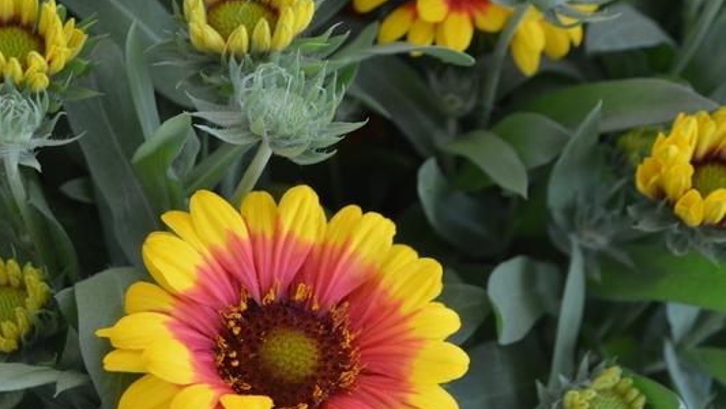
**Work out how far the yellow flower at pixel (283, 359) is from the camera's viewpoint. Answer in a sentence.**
The yellow flower at pixel (283, 359) sits 367 mm from the camera.

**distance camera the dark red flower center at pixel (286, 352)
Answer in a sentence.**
The dark red flower center at pixel (286, 352) has a depth from the camera of 368 mm.

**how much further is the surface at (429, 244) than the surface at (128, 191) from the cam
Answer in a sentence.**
Compared with the surface at (128, 191), the surface at (429, 244) is farther from the lens by 81 mm.

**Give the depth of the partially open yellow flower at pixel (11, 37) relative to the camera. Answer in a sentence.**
The camera is separated from the partially open yellow flower at pixel (11, 37) by 364 mm.

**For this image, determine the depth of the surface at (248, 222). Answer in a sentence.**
The surface at (248, 222) sits 359 mm from the camera.

